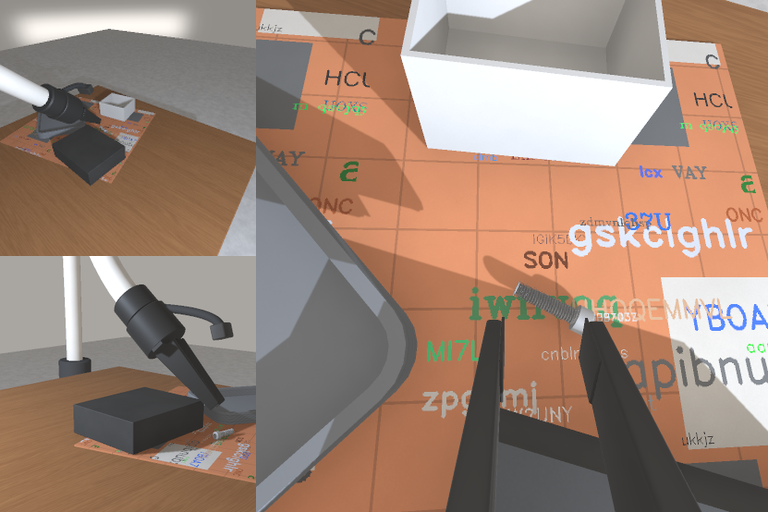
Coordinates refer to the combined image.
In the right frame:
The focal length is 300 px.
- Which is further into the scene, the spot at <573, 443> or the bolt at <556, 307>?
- the bolt at <556, 307>
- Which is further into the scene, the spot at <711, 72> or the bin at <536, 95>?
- the spot at <711, 72>
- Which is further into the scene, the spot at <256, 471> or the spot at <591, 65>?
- the spot at <591, 65>
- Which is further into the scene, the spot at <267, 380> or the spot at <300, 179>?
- the spot at <300, 179>
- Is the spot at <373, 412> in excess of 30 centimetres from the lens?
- no
